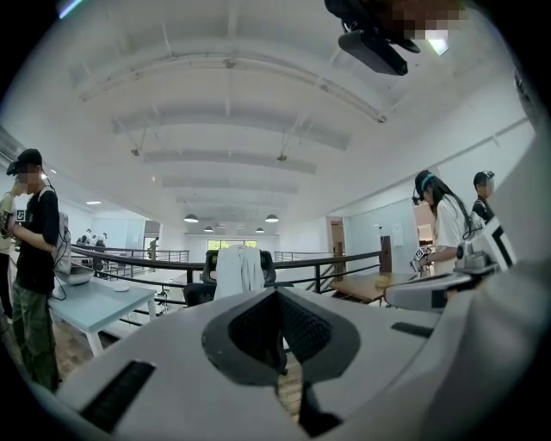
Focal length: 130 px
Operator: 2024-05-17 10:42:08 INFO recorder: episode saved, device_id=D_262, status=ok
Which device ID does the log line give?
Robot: The log line gives the device ID as D_262.
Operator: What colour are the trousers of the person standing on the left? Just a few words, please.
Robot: Dark green
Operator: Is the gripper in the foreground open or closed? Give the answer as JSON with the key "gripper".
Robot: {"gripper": "open"}
Operator: Checking: how far is the black railing at x=344, y=259 from my camera right now (metres)?
Robot: approx. 1.75 meters
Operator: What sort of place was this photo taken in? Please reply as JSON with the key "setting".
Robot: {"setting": "large indoor room with a high white ceiling"}
